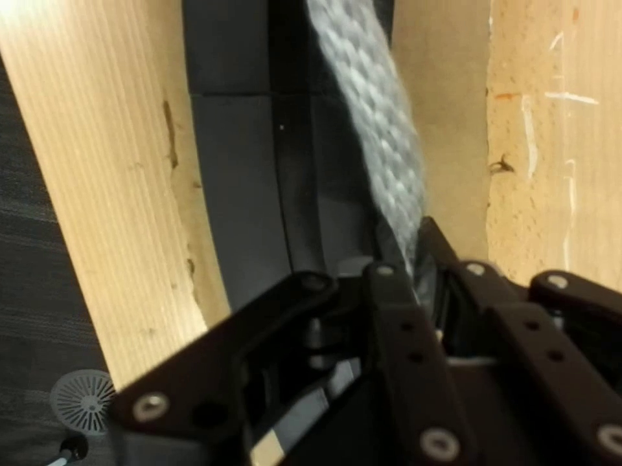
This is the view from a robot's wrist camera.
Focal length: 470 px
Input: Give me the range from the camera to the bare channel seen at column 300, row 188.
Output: 16.3 centimetres
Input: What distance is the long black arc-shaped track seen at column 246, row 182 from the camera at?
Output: 16.1 centimetres
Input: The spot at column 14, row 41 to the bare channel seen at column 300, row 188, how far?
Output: 15.3 centimetres
